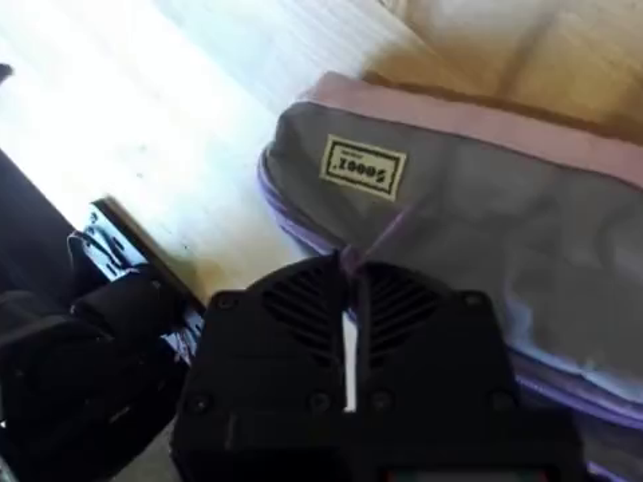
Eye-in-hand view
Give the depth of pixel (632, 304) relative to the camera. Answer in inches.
7.2 in.
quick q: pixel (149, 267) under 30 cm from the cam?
No.
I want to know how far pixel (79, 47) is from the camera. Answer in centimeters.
38.8 cm.
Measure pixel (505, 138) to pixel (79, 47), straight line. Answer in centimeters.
34.3 cm.
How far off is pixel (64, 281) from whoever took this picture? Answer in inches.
21.8 in.
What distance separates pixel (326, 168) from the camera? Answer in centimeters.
22.2 cm.
